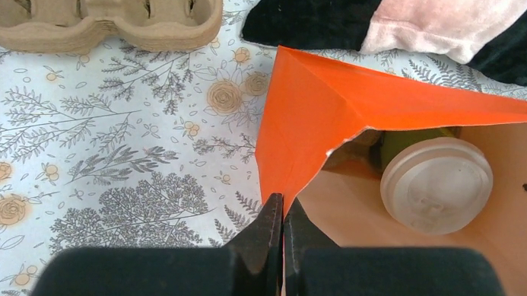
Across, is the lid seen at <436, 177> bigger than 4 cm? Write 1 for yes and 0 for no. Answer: 1
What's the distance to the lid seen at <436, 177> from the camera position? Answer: 254 mm.
